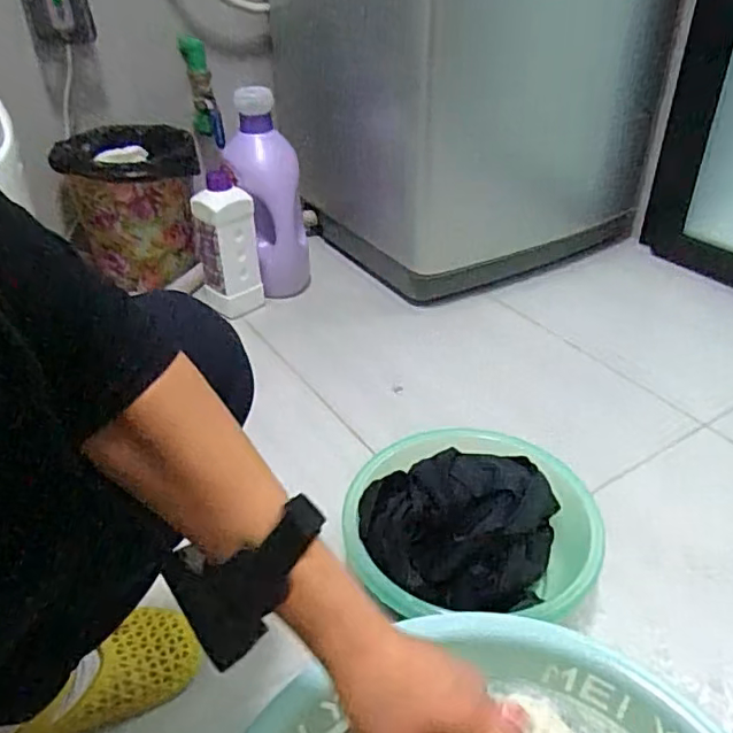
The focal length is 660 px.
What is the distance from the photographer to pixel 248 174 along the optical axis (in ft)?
3.588

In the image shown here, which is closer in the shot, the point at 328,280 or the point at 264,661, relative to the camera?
the point at 264,661

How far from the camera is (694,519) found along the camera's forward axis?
0.764 meters

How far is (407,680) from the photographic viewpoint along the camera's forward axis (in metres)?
0.339

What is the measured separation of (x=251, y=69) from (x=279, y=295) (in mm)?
486

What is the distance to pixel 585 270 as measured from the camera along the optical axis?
121.4 cm

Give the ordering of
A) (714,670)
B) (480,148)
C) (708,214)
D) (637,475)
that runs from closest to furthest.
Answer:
(714,670)
(637,475)
(708,214)
(480,148)

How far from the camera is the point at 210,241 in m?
1.056

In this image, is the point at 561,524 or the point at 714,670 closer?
the point at 714,670

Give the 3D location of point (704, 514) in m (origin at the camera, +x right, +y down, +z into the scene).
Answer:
(0.395, 0.172, 0.770)

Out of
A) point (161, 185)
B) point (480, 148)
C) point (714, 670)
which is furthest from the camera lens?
point (480, 148)

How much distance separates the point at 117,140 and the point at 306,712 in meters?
1.031

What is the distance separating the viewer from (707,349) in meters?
1.040

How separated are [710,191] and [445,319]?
58.1 cm

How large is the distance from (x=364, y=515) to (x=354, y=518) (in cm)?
1.3

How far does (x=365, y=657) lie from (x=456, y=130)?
1.314m

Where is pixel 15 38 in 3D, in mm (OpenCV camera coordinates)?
(-587, -548, 1103)

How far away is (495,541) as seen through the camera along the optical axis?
0.616 metres

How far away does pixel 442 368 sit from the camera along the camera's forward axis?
104.3 centimetres

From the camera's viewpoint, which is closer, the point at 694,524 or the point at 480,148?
the point at 694,524

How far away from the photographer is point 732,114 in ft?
3.896

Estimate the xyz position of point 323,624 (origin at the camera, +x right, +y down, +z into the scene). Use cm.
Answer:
(-2.2, 13.2, 33.7)

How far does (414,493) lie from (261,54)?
1.024 meters
